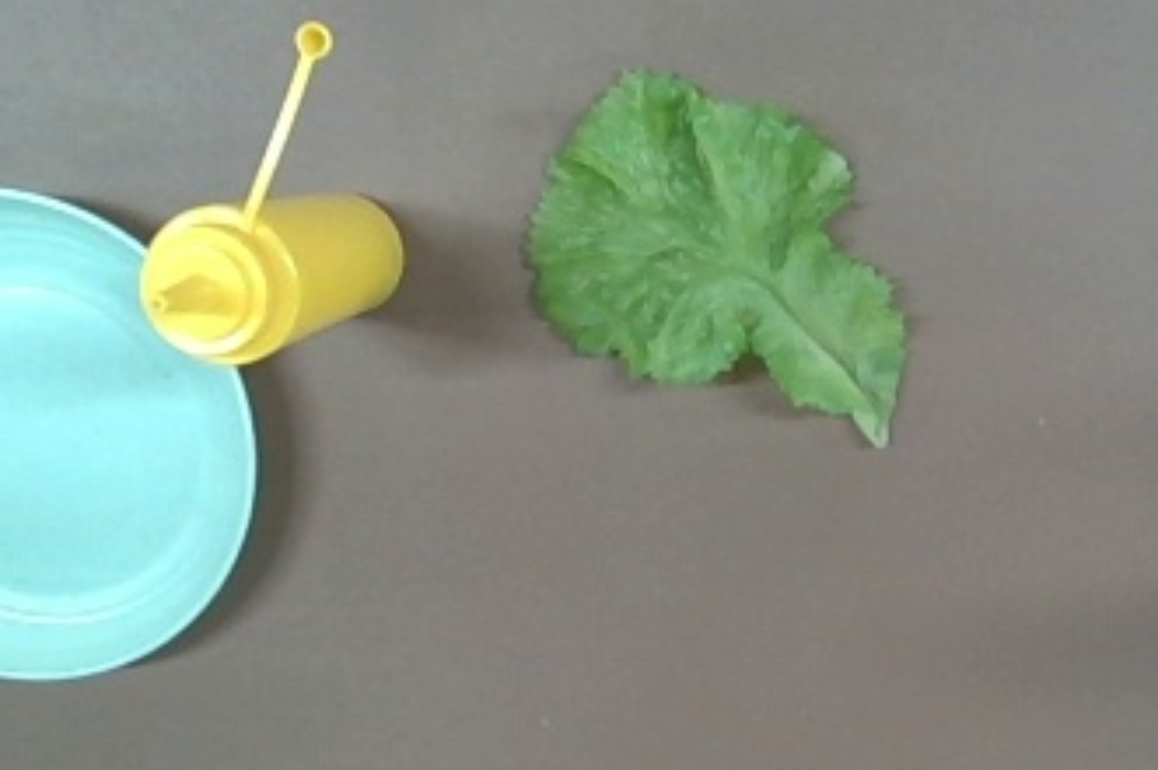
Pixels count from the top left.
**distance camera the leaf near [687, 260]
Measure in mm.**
Approx. 529 millimeters

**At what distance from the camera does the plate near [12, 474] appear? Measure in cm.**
Approx. 55.6 centimeters

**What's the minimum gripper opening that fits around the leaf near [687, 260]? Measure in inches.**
Approx. 5.5 inches

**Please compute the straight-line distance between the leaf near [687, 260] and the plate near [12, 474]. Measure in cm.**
Approx. 29.2 centimeters

